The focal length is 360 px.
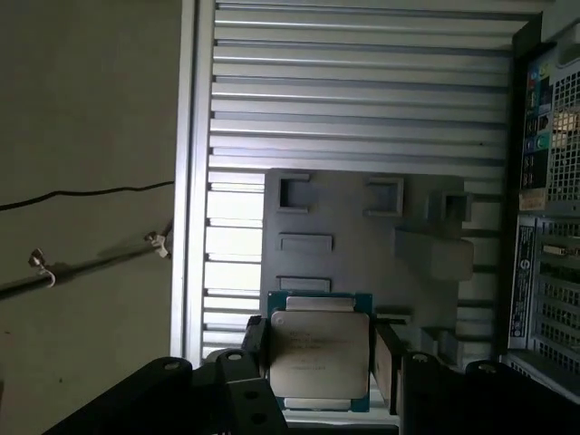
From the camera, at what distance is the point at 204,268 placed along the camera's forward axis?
40.3 centimetres

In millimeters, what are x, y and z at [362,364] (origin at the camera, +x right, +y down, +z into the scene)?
(31, 62, 154)

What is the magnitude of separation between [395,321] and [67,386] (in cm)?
136.6

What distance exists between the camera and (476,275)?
0.396 metres

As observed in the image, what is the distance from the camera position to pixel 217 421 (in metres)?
0.104

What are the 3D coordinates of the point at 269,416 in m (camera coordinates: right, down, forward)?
(-0.005, 0.045, 0.083)

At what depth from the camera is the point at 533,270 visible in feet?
1.224

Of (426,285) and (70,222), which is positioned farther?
(70,222)

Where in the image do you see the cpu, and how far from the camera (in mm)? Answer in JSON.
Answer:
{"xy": [317, 331], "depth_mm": 154}

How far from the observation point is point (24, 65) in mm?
1214

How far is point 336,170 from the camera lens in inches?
15.35

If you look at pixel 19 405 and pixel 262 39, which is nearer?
pixel 262 39

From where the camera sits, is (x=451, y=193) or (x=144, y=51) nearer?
(x=451, y=193)

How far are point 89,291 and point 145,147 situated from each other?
1.766ft

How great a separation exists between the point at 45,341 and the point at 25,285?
3.379 ft

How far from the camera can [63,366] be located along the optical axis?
4.133 feet

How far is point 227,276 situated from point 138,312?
3.237ft

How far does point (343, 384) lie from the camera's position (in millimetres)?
155
